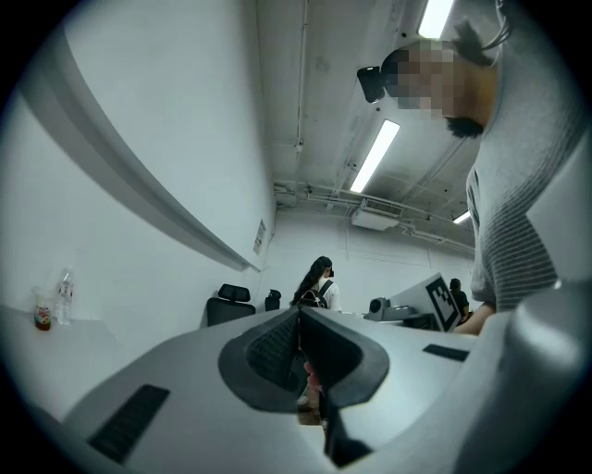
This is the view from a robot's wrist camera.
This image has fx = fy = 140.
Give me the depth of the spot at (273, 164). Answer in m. around 2.24 meters
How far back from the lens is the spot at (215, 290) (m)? around 1.39 meters
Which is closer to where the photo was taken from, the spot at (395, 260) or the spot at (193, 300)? the spot at (193, 300)
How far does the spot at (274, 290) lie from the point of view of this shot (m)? around 2.44 meters
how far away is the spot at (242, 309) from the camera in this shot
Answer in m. around 1.41 meters
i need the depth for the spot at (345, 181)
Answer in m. around 2.54 meters
